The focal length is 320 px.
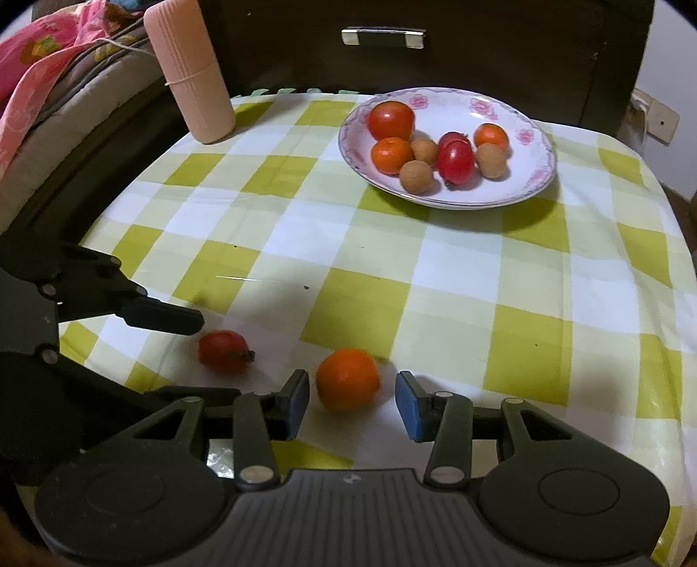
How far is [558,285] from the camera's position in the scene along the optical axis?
0.623ft

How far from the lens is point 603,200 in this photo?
0.21 m

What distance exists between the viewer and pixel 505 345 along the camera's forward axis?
0.18 meters

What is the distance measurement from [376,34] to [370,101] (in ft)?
0.29

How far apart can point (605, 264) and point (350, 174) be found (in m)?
0.22

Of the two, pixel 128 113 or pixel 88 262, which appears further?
pixel 128 113

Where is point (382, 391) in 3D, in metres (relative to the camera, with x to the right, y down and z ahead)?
(0.017, 0.049, 0.175)

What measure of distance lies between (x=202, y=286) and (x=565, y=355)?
0.828 ft

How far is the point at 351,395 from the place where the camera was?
13.5 centimetres

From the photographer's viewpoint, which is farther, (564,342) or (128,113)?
(128,113)

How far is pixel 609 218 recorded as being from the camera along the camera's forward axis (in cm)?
20.7

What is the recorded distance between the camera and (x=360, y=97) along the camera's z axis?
1.082 feet

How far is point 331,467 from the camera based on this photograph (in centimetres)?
15.6

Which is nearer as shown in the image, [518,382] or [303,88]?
[518,382]

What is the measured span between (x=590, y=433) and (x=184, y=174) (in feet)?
1.37

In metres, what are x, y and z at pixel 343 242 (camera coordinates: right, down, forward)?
(-0.006, -0.043, 0.230)

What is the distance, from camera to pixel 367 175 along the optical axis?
0.22 metres

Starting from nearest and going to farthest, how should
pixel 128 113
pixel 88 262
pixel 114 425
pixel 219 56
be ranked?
pixel 114 425 < pixel 88 262 < pixel 128 113 < pixel 219 56

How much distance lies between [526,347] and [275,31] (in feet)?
1.43

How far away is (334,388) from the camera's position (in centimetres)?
13.5

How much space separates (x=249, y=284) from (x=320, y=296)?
0.05 meters

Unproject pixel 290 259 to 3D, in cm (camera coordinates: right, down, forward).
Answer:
(-4.4, -3.1, 22.7)

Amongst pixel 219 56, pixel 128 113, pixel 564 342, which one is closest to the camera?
pixel 564 342
